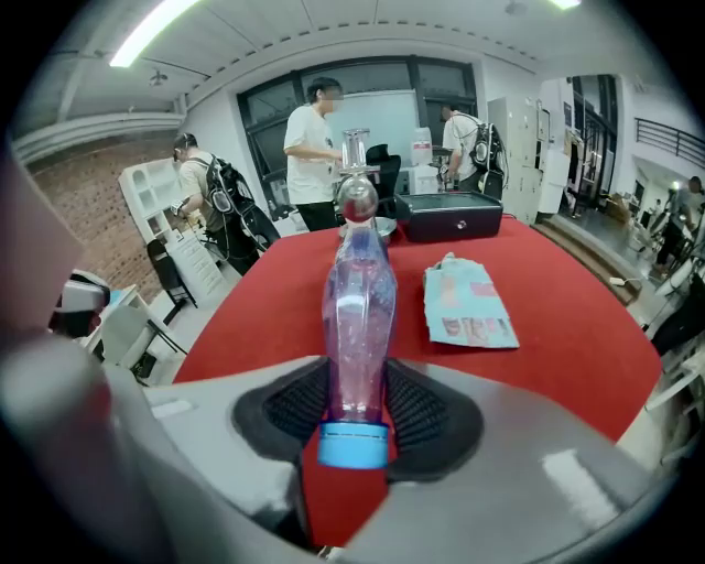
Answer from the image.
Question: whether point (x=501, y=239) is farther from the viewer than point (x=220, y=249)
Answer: Nope

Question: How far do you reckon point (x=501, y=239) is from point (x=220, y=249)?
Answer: 158.5 cm

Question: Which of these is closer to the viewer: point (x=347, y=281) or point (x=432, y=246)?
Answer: Point (x=347, y=281)

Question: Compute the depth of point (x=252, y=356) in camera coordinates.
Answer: 18.5 cm

